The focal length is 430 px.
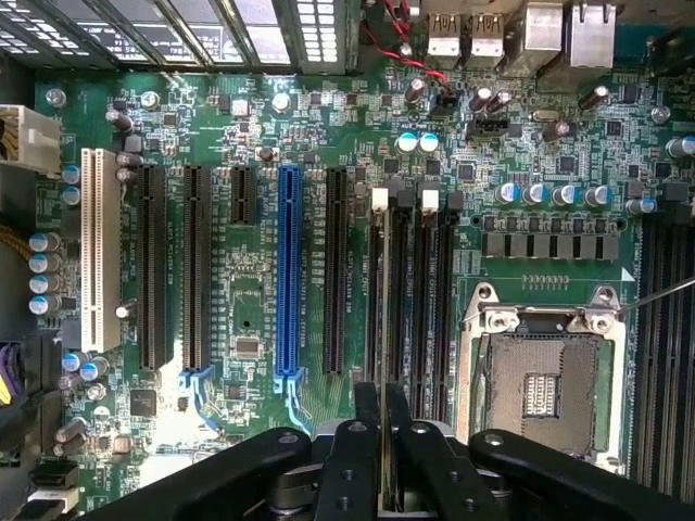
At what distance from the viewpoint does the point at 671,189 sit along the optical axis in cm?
18.8

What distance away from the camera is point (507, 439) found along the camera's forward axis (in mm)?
101

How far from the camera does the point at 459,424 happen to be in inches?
7.66

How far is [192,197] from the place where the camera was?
182mm

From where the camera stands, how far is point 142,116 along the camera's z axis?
0.190 m

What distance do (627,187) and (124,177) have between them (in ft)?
0.724

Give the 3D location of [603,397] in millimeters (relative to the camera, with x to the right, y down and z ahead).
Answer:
(119, 61, 196)

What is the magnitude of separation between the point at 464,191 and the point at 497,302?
0.172ft

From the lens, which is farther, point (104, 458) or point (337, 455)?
point (104, 458)

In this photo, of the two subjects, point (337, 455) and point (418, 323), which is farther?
point (418, 323)

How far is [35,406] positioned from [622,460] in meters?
0.248

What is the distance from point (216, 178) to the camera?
19.2 cm

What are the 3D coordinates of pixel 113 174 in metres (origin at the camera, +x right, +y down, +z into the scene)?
(-0.100, -0.039, 0.182)

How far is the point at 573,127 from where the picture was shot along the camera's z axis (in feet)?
0.623

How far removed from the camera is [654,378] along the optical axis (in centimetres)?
19.5

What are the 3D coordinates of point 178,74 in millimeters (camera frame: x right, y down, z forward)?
(-75, -85, 189)

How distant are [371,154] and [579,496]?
0.149 metres

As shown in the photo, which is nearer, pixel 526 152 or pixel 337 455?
pixel 337 455

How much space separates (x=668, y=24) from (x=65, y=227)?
27.2 centimetres

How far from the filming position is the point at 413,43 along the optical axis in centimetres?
18.2

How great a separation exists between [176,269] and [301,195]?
66 mm
